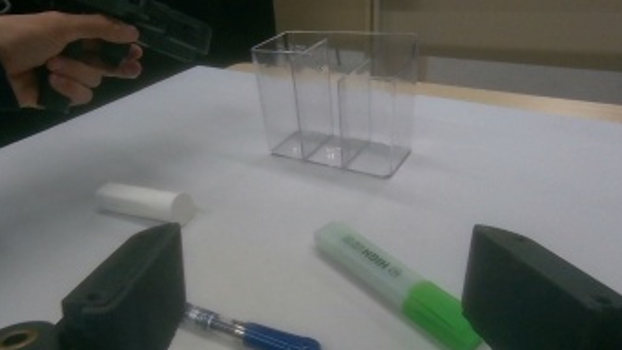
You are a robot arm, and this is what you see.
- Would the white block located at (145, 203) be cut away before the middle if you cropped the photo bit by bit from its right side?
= no
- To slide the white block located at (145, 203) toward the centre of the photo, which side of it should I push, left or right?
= left
